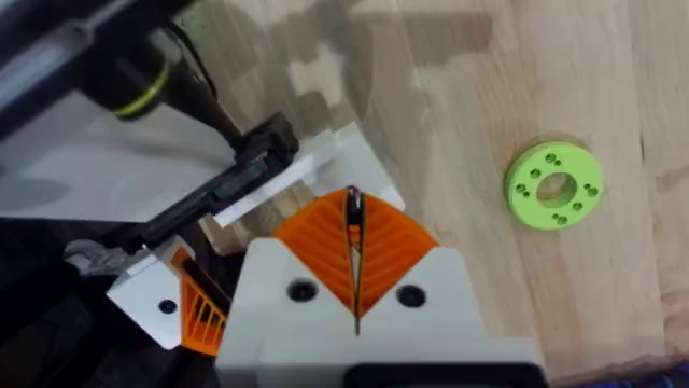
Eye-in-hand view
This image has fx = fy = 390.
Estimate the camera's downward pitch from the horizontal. About 67 deg.
